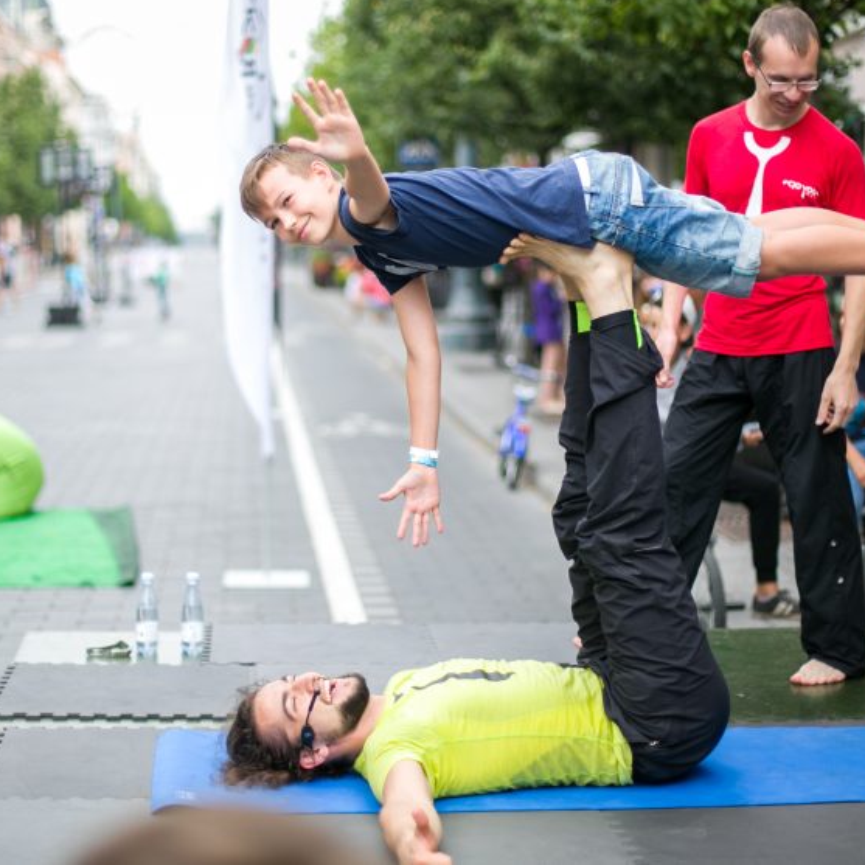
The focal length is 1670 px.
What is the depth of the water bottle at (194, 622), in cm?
648.0
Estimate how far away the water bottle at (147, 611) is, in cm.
650.8
